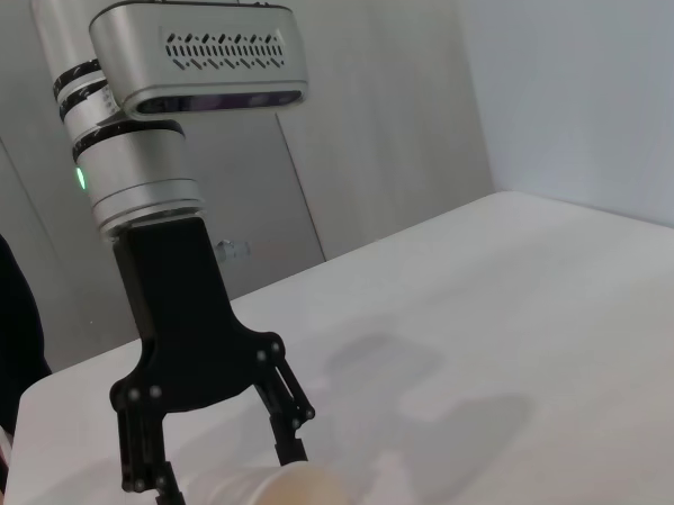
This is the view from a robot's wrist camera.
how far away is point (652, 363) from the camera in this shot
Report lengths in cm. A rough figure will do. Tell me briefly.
The estimated depth of point (652, 363) from the camera is 45 cm.
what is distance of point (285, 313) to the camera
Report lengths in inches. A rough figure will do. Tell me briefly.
Point (285, 313) lies at roughly 27 in from the camera.
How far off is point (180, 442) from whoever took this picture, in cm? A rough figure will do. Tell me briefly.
The estimated depth of point (180, 442) from the camera is 52 cm.
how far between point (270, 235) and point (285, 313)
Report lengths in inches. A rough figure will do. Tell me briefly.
The 3D distance between point (270, 235) and point (285, 313) comes to 41 in.
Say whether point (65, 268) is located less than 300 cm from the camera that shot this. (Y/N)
Y
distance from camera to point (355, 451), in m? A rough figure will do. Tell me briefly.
Point (355, 451) sits 0.45 m from the camera.
